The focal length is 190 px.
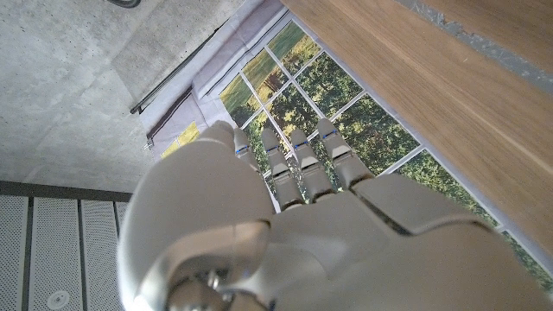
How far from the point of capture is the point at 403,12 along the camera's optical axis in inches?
11.95

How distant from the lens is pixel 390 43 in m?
0.372

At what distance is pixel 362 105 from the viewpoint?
0.554m

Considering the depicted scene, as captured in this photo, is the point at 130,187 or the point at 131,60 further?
the point at 130,187

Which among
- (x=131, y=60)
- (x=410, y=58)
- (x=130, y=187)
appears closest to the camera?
(x=410, y=58)

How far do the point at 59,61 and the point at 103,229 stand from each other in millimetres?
929

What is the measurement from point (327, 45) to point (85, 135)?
51.32 inches

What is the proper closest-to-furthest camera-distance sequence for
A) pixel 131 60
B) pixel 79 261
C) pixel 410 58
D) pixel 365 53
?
pixel 410 58 → pixel 365 53 → pixel 131 60 → pixel 79 261

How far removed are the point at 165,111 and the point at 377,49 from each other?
909 millimetres

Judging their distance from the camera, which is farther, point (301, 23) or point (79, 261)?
point (79, 261)

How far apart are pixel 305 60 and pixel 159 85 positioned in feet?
2.559

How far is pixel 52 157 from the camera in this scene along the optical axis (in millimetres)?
1074

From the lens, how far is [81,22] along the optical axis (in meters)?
0.743

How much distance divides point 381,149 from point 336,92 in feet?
0.671

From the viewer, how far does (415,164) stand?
471mm

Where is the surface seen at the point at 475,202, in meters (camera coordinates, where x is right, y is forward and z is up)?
(0.434, 0.413, -0.084)

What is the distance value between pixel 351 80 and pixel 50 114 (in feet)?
4.368

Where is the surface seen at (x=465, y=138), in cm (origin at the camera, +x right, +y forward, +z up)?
(35.1, 35.1, 3.6)

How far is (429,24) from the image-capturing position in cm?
27.8

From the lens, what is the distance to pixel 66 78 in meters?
0.846

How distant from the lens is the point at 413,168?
471mm

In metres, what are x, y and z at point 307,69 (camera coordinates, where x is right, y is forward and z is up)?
(0.119, 0.656, 0.282)

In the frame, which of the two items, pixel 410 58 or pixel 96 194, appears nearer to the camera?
pixel 410 58
